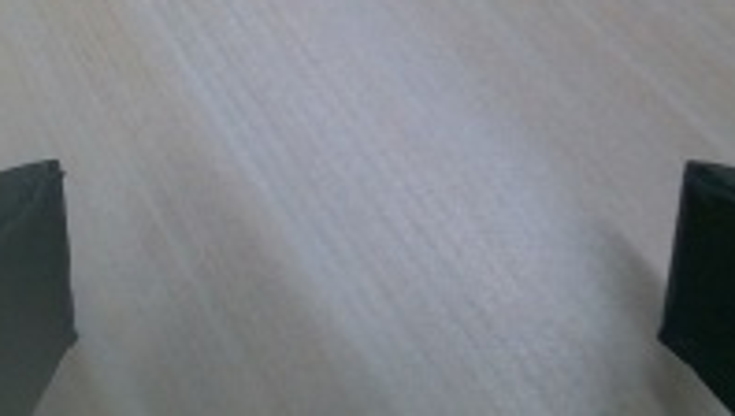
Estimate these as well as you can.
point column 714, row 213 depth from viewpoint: 8.6 centimetres
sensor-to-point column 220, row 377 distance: 11.1 centimetres
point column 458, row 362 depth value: 11.2 centimetres
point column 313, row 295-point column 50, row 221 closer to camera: Point column 50, row 221
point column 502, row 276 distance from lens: 11.6 centimetres
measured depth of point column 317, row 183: 12.1 centimetres
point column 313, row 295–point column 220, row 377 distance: 1.7 centimetres
